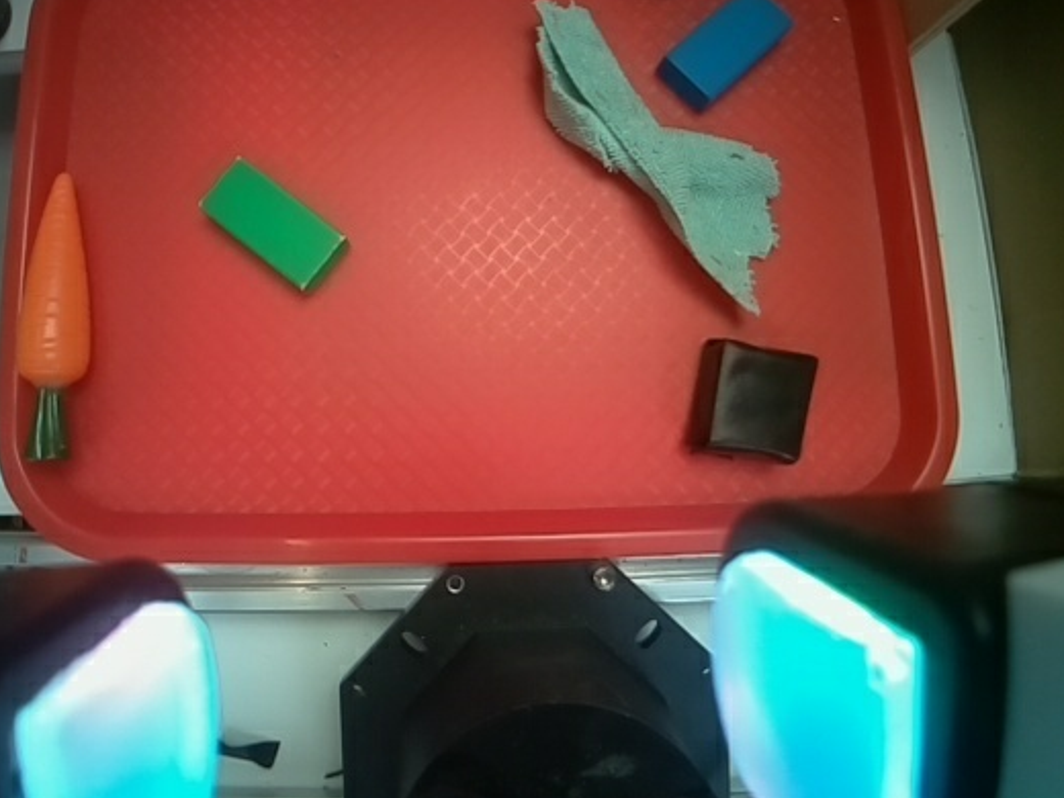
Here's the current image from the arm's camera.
Input: Tell me how wide the glossy black block at x=756, y=400 is. Use mm.
Output: 46
Input: Give your best guess for how wide the blue block at x=723, y=48 is. Use mm.
Output: 30
Input: Not the length, the width: how wide is the green block at x=273, y=224? Use mm.
Output: 30
Input: If you stretched a string from the toy carrot at x=54, y=305 straight to the blue block at x=723, y=48, how long would it be? Use mm.
Output: 318
Input: the depth at the tray? Use mm.
Output: 288
Input: Estimate the physical length of the green block at x=273, y=224 from the picture. Use mm.
Output: 64
Input: What's the depth of the glossy black block at x=756, y=400 in this frame? Use mm.
Output: 273
